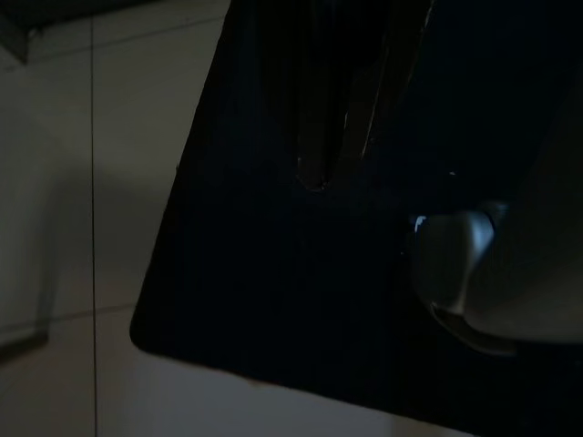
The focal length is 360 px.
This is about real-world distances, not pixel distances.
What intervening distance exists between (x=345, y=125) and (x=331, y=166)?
0.016m

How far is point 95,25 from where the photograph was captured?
2.893ft

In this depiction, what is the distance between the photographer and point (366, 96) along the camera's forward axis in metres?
0.067

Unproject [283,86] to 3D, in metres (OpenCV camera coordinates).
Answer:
(-0.002, -0.028, 0.073)

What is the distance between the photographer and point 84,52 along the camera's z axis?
864 mm

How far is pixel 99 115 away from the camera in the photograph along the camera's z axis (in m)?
0.815

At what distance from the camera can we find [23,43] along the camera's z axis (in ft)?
2.836

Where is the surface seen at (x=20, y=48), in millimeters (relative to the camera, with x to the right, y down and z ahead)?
(-641, -423, 857)

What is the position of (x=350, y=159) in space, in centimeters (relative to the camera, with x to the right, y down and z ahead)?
(1.3, -1.5, 8.3)

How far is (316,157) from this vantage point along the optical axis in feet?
0.279

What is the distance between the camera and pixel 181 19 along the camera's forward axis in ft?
2.791

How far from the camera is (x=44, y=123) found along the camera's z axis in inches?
32.60

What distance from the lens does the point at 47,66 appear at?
34.04 inches
